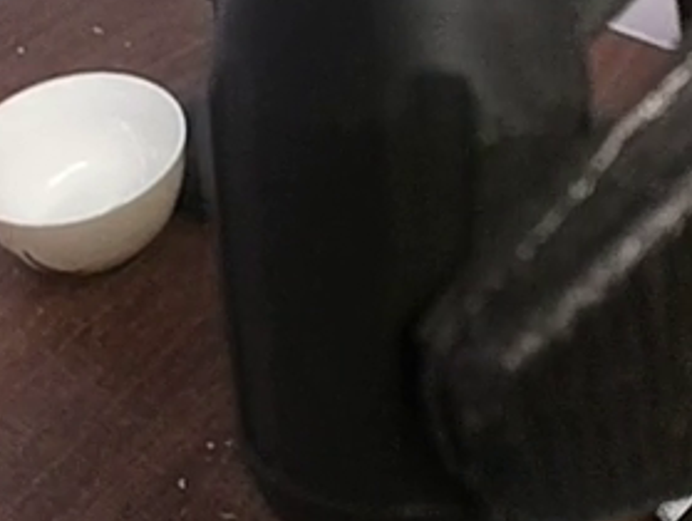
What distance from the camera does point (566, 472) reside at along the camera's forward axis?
48mm

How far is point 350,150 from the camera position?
0.144ft

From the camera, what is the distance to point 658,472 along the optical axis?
0.159 feet

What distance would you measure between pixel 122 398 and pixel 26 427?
0.05m

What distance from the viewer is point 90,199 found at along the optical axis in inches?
17.16

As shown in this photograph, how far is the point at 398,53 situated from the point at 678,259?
19 mm

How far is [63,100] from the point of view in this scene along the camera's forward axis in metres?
0.43

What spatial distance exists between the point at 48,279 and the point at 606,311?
1.339 ft

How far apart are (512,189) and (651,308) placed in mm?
10

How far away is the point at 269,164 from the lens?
0.05 metres

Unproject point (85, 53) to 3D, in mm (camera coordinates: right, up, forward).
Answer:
(-187, 146, 564)

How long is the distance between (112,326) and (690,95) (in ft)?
1.24

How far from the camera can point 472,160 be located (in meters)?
0.04

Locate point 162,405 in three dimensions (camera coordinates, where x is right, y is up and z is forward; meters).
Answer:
(-0.082, -0.065, 0.363)

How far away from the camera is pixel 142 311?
40.1 centimetres

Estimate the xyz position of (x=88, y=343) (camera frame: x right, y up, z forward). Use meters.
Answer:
(-0.124, -0.040, 0.387)

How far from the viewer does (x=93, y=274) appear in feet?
1.37

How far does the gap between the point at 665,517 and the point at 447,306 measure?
29.6 cm
